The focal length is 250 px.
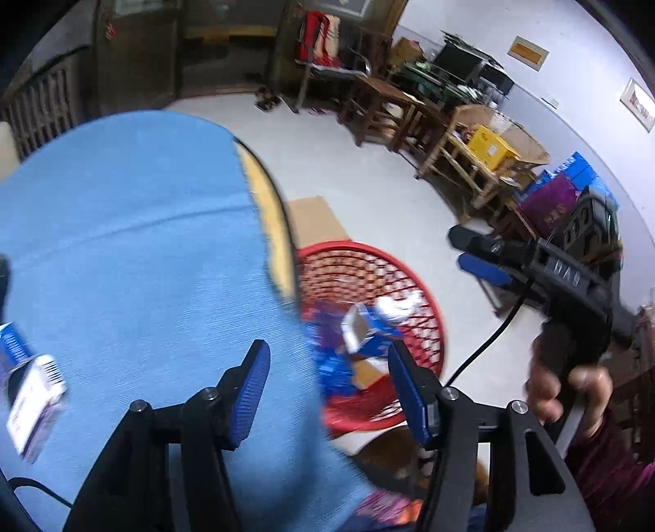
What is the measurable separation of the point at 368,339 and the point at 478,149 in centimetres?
146.6

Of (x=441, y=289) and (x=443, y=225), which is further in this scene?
(x=443, y=225)

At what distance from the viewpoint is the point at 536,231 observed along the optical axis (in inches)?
35.27

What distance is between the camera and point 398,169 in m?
1.60

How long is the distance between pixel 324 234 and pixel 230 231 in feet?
0.93

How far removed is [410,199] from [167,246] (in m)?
1.46

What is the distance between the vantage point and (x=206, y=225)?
0.24 metres

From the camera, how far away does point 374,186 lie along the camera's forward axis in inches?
54.97

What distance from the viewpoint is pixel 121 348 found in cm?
15.4

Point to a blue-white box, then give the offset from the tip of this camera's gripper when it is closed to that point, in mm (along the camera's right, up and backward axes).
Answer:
(364, 323), offset (48, -19, -186)

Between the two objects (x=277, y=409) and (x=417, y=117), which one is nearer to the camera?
(x=277, y=409)

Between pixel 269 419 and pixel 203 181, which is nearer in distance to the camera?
pixel 269 419

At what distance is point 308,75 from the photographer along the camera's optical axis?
141.2 centimetres

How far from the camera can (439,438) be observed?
0.06m

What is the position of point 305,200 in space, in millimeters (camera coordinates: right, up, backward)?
(-49, 179, -540)

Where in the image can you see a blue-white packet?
(29, 384)

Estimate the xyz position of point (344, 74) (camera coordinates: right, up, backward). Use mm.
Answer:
(134, 1569, -1427)

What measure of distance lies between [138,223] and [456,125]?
1744mm

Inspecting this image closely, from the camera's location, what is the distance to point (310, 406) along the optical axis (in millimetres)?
180

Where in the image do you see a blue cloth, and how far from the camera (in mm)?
[123,253], 195 mm
